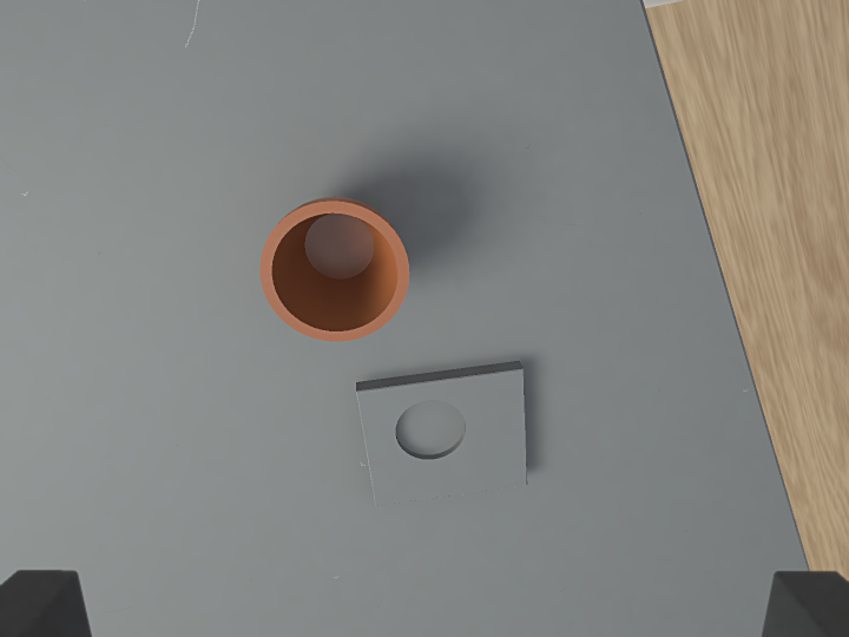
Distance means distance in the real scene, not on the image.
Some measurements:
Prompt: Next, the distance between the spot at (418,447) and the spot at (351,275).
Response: Approx. 96 millimetres.

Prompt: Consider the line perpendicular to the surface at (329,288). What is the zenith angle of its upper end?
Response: Approx. 70 degrees.

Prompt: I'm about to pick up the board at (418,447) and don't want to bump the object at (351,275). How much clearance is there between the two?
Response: Approx. 45 millimetres.

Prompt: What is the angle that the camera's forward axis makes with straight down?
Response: Approx. 24 degrees.

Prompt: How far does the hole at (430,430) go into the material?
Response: Approx. 4 millimetres.

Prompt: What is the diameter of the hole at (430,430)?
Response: Approx. 35 millimetres.

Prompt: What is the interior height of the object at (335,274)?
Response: Approx. 37 millimetres.

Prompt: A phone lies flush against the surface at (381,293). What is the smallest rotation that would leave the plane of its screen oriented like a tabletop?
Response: Approx. 80 degrees.

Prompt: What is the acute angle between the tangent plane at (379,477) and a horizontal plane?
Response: Approx. 0 degrees.

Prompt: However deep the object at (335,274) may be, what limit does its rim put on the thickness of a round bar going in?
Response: Approx. 46 millimetres.

